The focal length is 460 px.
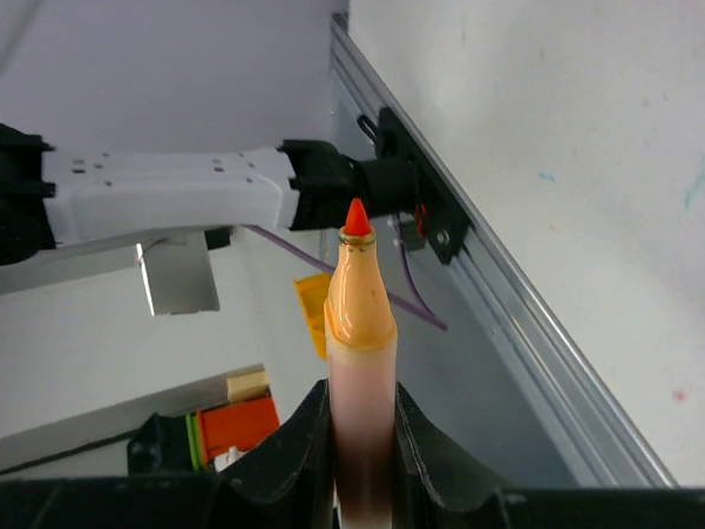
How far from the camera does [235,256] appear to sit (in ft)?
8.738

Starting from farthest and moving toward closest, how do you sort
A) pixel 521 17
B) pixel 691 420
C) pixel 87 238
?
pixel 87 238, pixel 521 17, pixel 691 420

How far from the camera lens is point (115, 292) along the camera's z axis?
8.590 feet

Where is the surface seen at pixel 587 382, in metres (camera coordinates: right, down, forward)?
(0.171, 0.086, 0.326)

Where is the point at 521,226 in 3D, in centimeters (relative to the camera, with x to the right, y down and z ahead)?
(13.5, -3.0, 36.6)

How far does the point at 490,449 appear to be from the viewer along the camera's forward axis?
50.1cm

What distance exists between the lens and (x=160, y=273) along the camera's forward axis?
108.2 cm

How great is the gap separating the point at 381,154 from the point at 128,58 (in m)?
0.349

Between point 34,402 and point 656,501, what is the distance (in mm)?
2837

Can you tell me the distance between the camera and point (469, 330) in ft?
1.596

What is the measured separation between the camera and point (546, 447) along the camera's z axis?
39.3 centimetres

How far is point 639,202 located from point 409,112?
0.307m

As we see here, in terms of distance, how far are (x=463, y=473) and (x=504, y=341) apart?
36.8 centimetres

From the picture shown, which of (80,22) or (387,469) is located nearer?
(387,469)

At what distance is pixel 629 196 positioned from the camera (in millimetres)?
261

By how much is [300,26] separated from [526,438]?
587 mm

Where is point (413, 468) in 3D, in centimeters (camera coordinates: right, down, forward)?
(1.1, 3.6, 7.9)

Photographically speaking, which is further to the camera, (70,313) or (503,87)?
(70,313)

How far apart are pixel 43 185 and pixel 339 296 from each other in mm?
330

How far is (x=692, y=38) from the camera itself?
8.22 inches

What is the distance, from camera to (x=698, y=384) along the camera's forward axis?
0.244 metres

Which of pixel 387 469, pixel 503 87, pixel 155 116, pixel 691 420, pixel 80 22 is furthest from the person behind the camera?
pixel 155 116

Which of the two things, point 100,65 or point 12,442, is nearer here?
point 100,65
